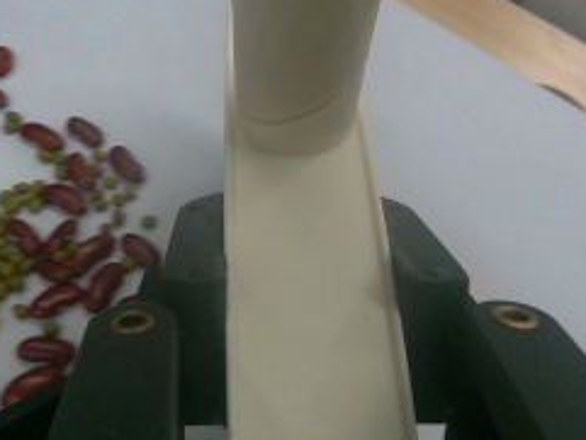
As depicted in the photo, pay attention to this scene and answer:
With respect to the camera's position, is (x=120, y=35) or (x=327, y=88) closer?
(x=327, y=88)

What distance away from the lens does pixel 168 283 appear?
0.079 metres

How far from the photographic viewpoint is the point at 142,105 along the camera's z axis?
20.4 cm

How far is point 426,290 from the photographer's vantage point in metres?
0.080

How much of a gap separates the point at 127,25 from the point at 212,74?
44mm

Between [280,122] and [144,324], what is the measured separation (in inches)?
1.65

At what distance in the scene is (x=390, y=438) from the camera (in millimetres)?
72

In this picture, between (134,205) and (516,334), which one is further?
(134,205)

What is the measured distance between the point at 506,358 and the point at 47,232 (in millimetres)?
142

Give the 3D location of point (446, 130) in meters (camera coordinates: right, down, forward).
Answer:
(0.067, -0.040, 0.242)

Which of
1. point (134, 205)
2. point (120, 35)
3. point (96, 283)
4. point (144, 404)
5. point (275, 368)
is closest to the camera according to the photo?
point (144, 404)

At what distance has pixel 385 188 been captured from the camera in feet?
0.697

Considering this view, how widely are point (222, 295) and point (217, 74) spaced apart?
0.536 feet

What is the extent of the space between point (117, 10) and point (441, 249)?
0.200 m

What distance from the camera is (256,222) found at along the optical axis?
0.296 feet

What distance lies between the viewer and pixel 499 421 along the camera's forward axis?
0.207ft

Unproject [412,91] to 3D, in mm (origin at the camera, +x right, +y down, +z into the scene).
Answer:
(54, -59, 251)

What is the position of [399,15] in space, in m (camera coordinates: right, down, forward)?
(0.055, -0.106, 0.284)

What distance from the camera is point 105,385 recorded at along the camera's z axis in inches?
2.33

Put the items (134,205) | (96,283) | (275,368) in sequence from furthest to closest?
(134,205), (96,283), (275,368)

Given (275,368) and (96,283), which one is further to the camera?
(96,283)

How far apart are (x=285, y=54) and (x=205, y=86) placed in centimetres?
14.4

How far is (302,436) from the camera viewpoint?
0.234 feet
